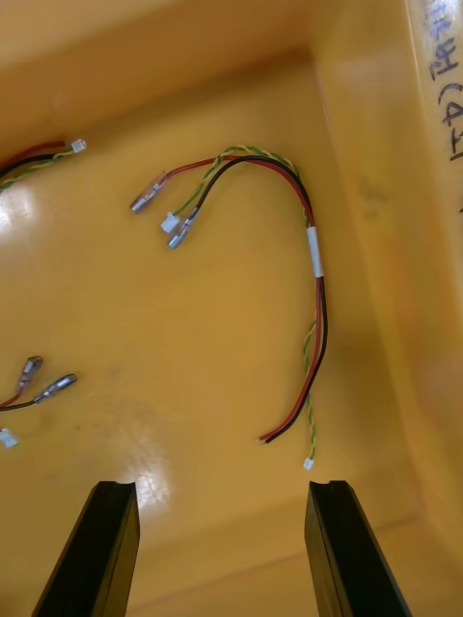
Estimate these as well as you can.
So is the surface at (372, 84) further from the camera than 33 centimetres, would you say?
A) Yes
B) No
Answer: B
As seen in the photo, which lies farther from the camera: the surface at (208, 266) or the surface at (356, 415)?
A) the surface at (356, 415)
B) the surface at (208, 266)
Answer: A
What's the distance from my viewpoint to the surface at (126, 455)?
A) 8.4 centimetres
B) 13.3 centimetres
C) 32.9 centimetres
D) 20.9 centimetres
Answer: D
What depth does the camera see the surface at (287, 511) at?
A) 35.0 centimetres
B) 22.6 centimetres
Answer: B
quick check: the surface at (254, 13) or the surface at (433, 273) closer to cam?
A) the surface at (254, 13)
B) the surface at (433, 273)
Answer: A
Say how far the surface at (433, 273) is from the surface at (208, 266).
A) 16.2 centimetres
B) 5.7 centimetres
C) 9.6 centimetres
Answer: C
